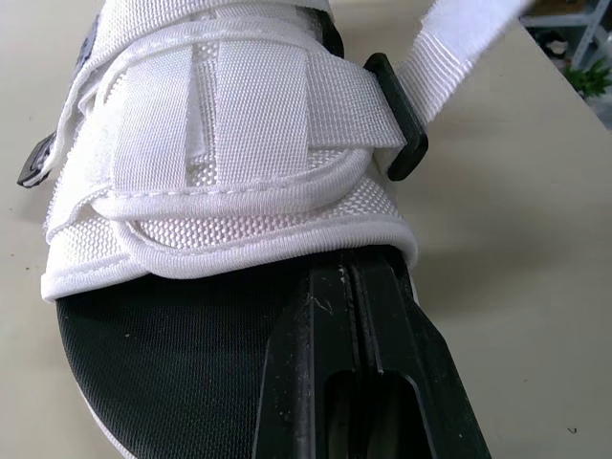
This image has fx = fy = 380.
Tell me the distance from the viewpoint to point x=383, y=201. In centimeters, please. 8.5cm.
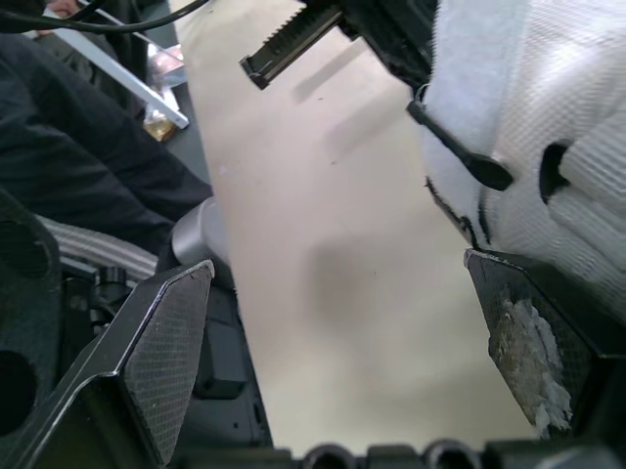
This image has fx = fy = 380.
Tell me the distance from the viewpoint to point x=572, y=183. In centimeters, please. 7.0cm.
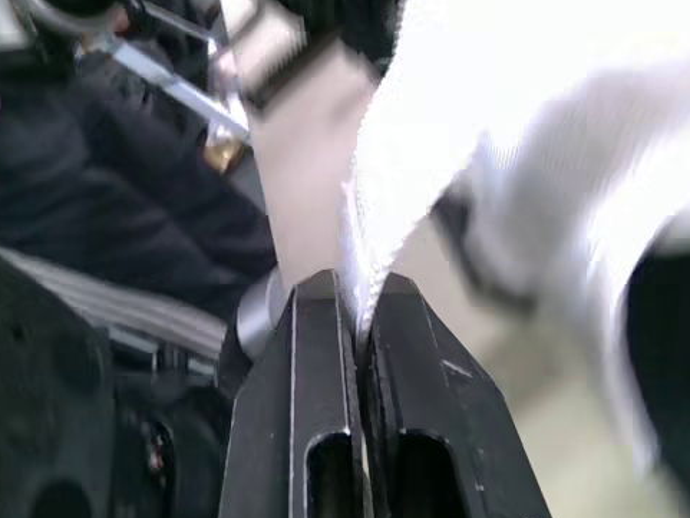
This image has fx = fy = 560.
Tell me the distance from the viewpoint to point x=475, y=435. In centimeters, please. 6.2cm.
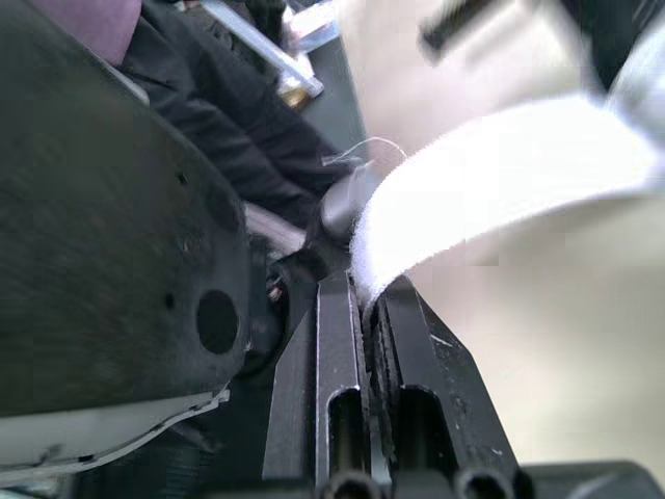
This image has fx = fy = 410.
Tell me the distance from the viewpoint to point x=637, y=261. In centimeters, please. 13.9cm.
